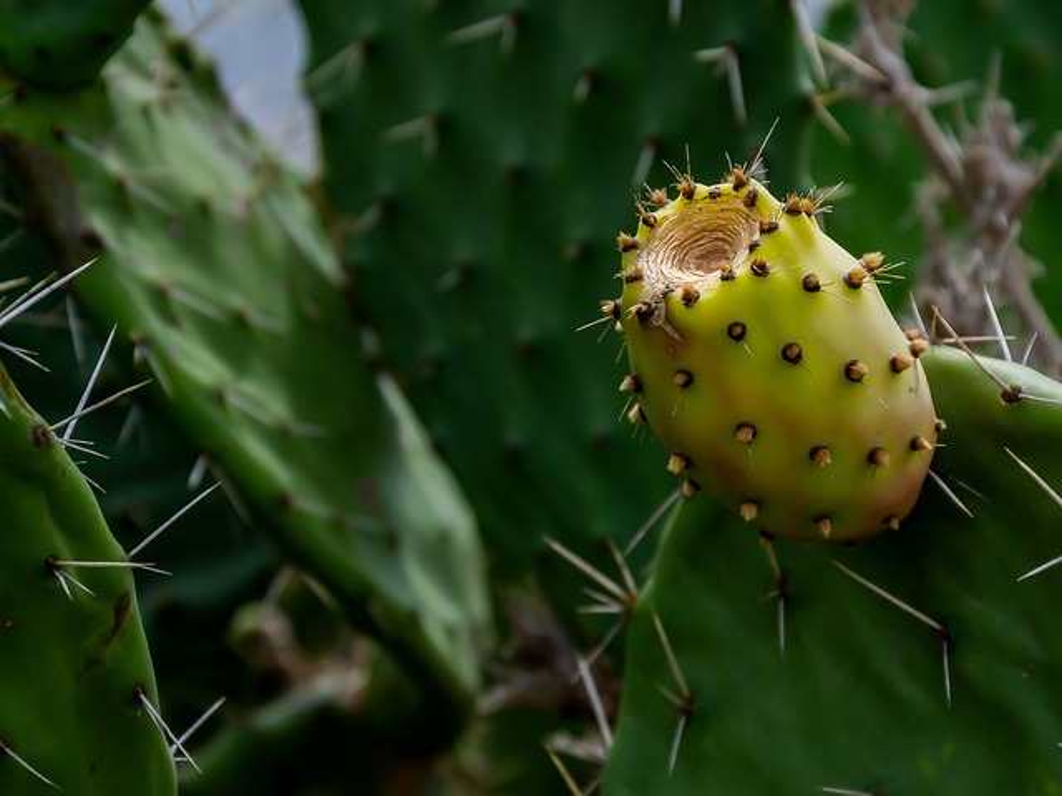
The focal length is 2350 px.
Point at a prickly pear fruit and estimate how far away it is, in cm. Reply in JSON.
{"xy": [774, 362], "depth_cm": 38.9}
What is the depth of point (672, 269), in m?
0.391
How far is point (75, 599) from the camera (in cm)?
41.7
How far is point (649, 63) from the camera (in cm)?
57.9
